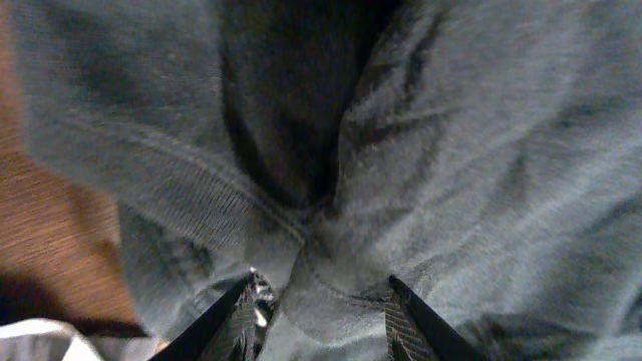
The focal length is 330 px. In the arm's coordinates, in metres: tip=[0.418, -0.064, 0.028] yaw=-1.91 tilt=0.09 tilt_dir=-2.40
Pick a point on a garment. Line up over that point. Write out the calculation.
Garment: at (466, 195)
Where the gripper would land: (317, 275)
Offset right in the image ≈ 0.047 m
Offset up in the image ≈ 0.023 m
Image right, in the arm's axes = (cos(yaw), sin(yaw)) = (cos(-1.91), sin(-1.91)) = (-0.333, -0.943)
Image up, in the arm's axes = (-sin(yaw), cos(yaw)) = (0.943, -0.333)
Move = offset right × image right + offset up × image up = 0.047 × (-0.333, -0.943) + 0.023 × (0.943, -0.333) = (0.006, -0.052) m
Goal = tip + move = (0.418, -0.064) + (0.006, -0.052) = (0.424, -0.116) m
Length of the move = √(0.006² + (-0.052)²) = 0.052 m
Already lined up (within 0.02 m)? 0.052 ≥ 0.02, so no
